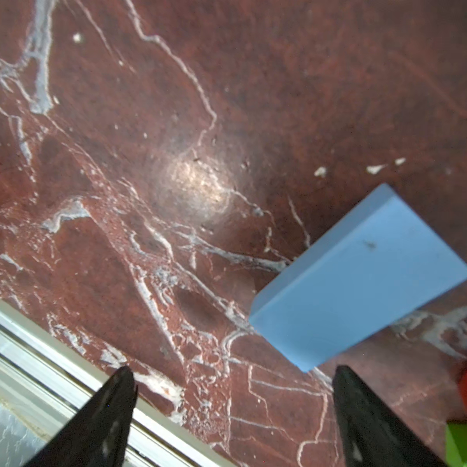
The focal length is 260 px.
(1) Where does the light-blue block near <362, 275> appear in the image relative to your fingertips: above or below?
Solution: above
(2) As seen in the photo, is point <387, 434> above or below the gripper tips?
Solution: below
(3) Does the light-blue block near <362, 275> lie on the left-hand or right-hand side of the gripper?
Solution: right
